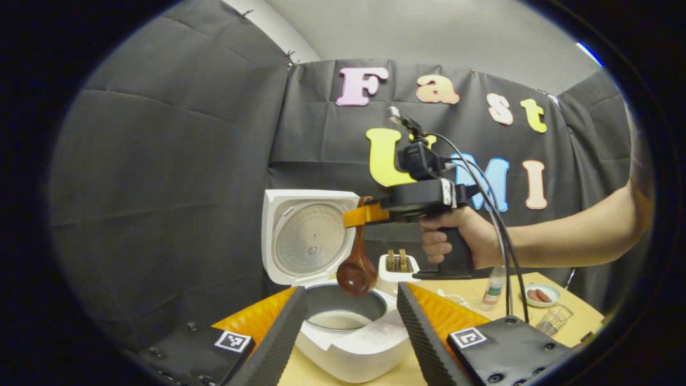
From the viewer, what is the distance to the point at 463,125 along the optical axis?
2.944 ft

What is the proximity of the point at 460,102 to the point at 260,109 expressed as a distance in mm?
1104

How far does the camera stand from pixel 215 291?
0.66 m

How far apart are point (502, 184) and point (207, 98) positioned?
149.5 cm

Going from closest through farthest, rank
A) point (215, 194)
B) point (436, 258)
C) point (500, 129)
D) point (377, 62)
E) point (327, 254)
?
point (436, 258)
point (327, 254)
point (215, 194)
point (500, 129)
point (377, 62)

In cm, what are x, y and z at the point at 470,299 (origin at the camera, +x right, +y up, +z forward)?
(50.9, -47.5, 57.9)

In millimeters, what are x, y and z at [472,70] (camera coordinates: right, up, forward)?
(831, 925, 877)

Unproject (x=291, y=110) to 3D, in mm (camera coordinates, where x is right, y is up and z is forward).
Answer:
(-301, 547, 1073)

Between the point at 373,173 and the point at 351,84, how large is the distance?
62.0cm

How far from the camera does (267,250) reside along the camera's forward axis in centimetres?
36.5

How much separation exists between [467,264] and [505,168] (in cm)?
100.4

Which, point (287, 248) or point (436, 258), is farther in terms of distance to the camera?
point (287, 248)

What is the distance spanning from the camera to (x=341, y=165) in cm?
100.9

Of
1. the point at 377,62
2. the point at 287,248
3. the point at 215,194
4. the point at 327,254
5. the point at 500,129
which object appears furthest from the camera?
the point at 377,62

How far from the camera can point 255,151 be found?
3.065 ft

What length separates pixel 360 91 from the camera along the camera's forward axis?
1.02m

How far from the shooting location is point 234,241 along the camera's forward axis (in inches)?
31.78

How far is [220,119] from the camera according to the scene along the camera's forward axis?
0.71 metres

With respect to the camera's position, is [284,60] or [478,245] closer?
[478,245]

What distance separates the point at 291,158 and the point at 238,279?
2.497 ft

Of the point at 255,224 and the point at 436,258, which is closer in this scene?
the point at 436,258

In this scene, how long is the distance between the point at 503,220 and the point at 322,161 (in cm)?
104.3

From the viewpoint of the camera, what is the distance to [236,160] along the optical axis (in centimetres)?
82.7
